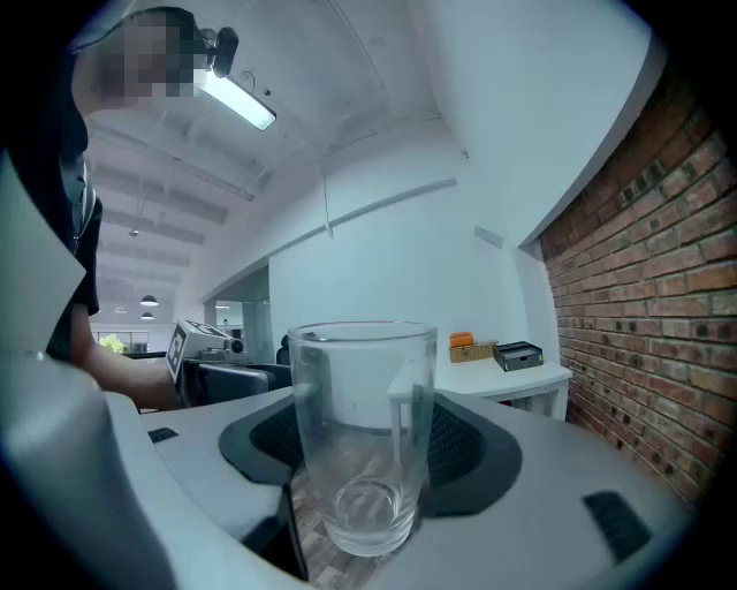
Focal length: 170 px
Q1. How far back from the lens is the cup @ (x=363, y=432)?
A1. I'd estimate 6.9 cm.

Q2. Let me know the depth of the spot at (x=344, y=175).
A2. Roughly 159.2 cm from the viewpoint.

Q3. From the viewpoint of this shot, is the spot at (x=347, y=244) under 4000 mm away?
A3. Yes.

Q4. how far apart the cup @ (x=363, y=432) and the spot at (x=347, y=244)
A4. approx 161.1 cm

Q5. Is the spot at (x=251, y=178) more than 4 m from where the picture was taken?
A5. No.

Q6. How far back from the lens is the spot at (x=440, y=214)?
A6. The camera is 123.6 cm from the spot at (x=440, y=214).

